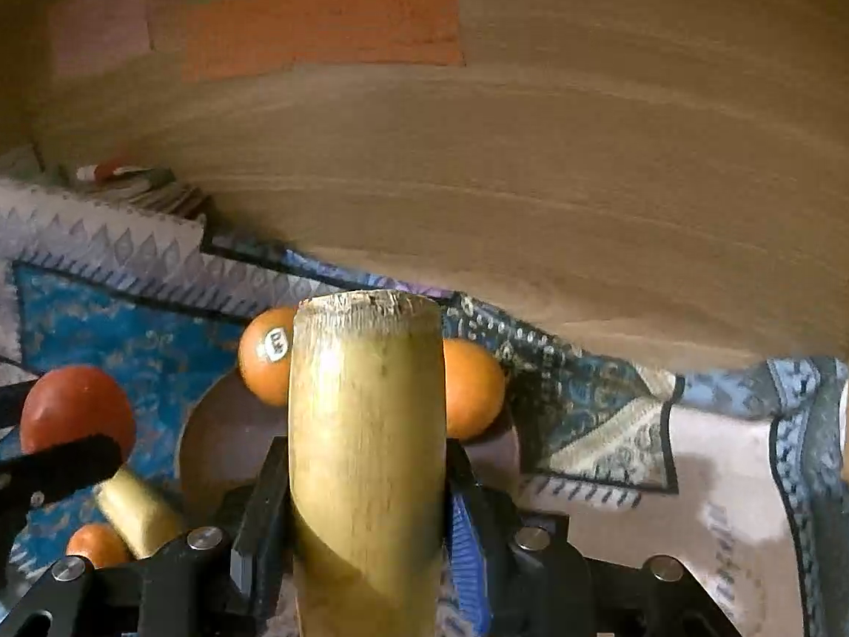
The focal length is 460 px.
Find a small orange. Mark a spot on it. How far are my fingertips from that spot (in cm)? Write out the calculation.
Where the fingertips would meet: at (367, 468), depth ≈ 12.9 cm
Small orange: at (477, 383), depth ≈ 24.1 cm
Ahead = object depth − fingertip depth = 24.1 − 12.9 = 11.2 cm
Right of the fingertips ≈ 6.0 cm
Down from the fingertips ≈ -1.4 cm
Distance = √(ahead² + right² + down²) = √(11.2² + 6.0² + (-1.4)²) = 12.8 cm
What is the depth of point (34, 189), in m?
0.234
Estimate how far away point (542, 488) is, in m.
0.235
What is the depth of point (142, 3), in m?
0.249
